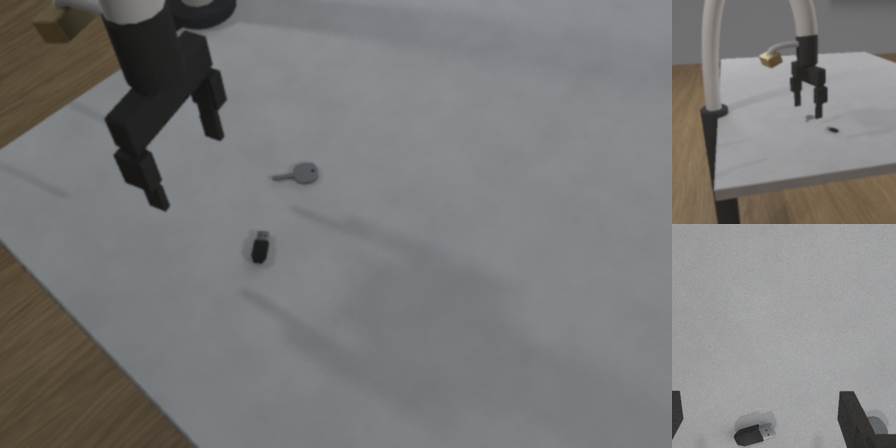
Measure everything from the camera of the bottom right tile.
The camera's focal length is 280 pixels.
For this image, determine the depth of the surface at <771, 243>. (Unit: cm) Approx. 19.6 centimetres
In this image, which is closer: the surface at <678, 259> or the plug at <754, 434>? The surface at <678, 259>
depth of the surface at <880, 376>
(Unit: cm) Approx. 23.3 centimetres
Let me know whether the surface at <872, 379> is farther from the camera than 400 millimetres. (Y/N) N
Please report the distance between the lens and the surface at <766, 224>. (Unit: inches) Approx. 7.5 inches
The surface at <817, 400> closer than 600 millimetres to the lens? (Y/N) Y
